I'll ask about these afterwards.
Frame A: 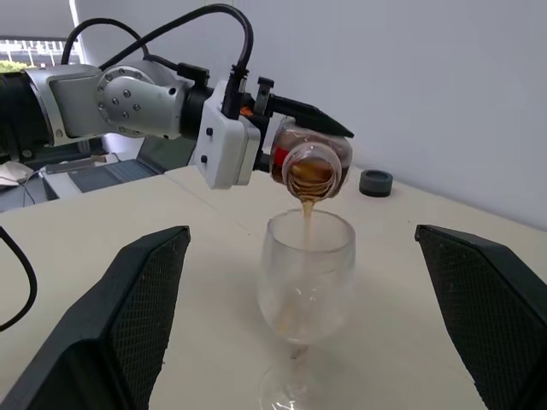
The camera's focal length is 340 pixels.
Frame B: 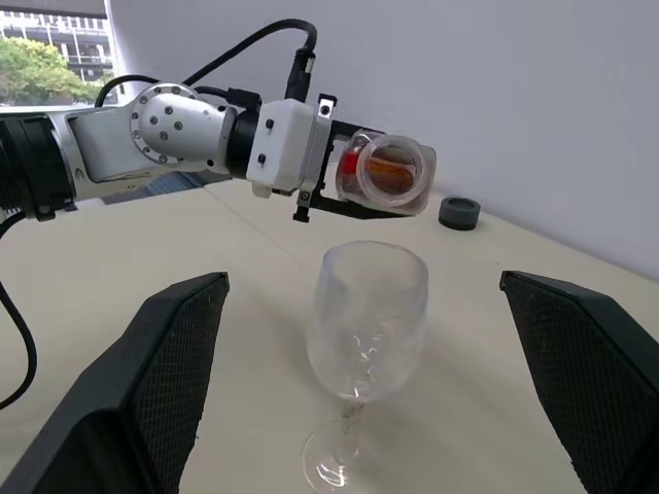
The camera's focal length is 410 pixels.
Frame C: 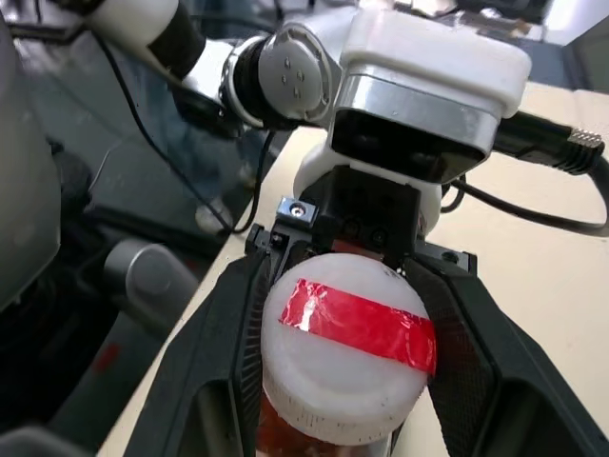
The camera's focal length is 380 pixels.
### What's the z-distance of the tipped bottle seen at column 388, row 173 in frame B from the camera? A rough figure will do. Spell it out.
twenty-four centimetres

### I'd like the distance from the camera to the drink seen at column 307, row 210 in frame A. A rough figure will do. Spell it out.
twenty-five centimetres

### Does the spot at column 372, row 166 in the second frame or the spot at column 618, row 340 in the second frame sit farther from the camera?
the spot at column 372, row 166 in the second frame

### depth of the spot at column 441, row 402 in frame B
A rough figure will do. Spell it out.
thirty-four centimetres

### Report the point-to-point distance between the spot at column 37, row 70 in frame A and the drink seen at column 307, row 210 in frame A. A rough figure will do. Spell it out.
twenty-three centimetres

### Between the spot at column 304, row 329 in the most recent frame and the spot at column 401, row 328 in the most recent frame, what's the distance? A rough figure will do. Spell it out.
two centimetres

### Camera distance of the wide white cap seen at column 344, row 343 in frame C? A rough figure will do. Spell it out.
seven centimetres

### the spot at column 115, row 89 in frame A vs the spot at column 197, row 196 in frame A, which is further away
the spot at column 197, row 196 in frame A

